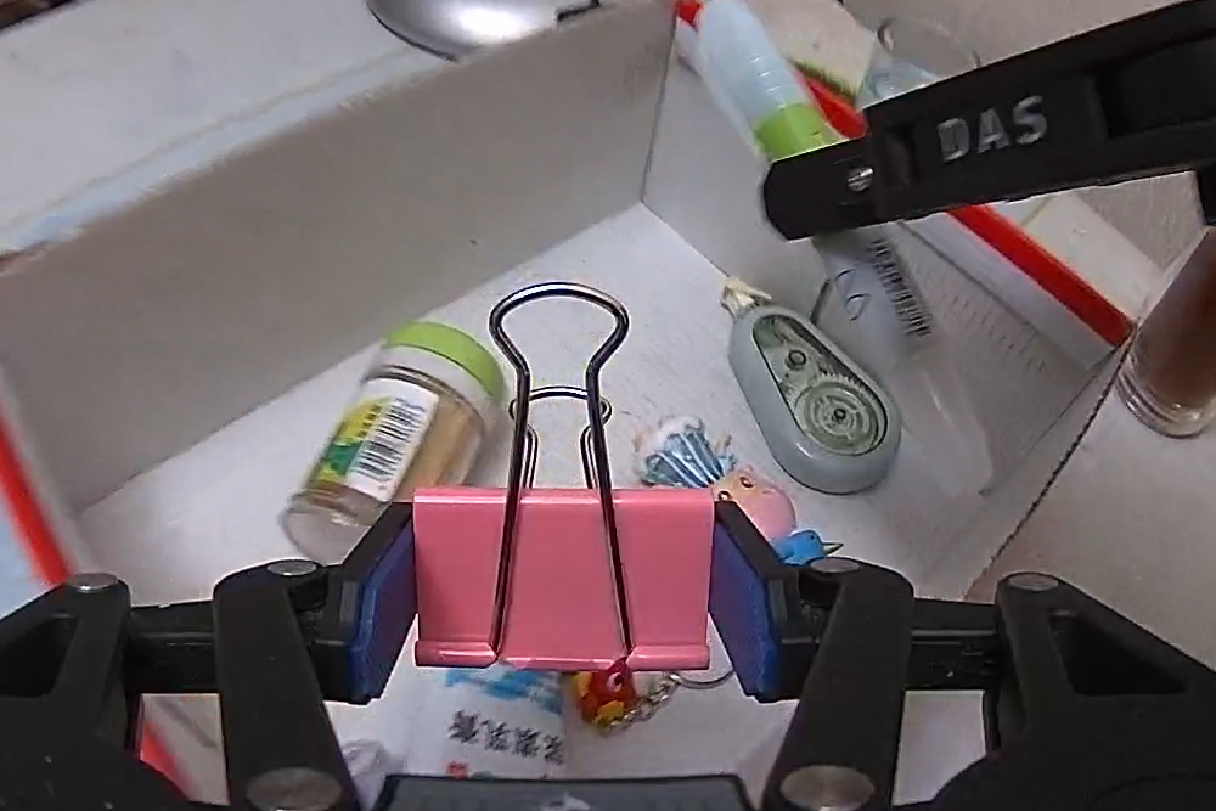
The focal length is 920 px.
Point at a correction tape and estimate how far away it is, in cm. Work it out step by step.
Pixel: (816, 396)
Edges: (730, 334), (885, 478)
Size in the image = √((885 - 730)² + (478 - 334)²) = 212 px
Physical size ≈ 8.1 cm
Depth = focal length × physical size / size in the image = 920 × 8.1 / 212 = 35.2 cm
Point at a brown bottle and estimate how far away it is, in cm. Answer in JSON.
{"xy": [1199, 336], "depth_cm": 32.6}
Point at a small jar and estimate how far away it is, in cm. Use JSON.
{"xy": [397, 439], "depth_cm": 26.7}
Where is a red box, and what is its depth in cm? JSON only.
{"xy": [1, 433], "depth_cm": 18.5}
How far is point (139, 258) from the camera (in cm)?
24.0
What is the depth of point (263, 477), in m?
0.30
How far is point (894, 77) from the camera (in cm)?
39.2
